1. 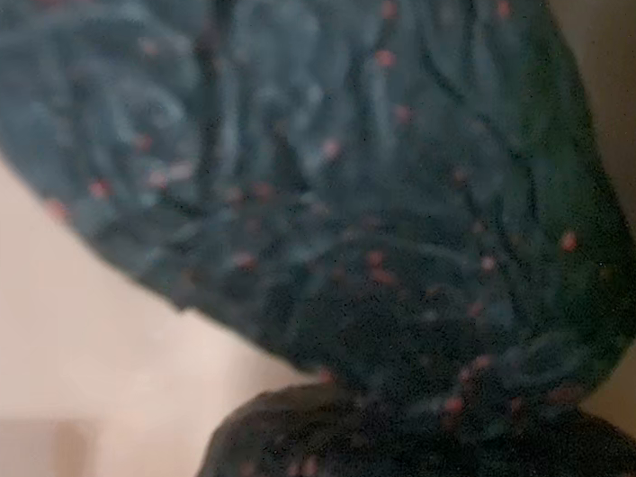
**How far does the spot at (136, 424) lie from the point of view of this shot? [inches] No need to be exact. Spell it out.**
Four inches.

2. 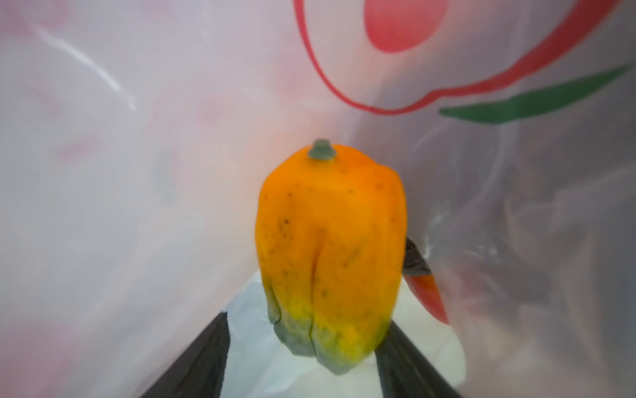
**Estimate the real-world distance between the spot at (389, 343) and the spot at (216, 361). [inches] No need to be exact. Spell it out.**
Two inches.

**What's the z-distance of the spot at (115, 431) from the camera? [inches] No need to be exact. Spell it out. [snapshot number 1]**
Four inches.

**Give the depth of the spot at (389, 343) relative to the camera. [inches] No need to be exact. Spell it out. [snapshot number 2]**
Three inches.

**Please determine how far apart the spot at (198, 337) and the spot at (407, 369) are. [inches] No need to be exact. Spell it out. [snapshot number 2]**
Three inches.

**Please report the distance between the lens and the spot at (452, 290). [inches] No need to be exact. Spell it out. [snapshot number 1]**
Two inches.

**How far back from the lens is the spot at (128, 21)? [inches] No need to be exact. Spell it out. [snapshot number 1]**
Two inches.

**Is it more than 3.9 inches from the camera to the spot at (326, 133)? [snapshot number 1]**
No.

